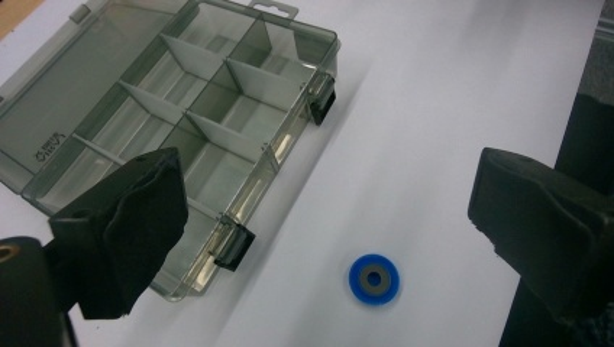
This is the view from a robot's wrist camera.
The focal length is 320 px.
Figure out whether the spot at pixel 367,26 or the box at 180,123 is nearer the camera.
box at 180,123
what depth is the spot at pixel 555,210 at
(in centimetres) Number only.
6.1
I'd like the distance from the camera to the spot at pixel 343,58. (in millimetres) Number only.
262
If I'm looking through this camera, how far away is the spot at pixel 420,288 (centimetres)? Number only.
18.6
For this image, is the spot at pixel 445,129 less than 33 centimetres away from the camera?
Yes
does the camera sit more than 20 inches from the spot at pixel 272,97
No
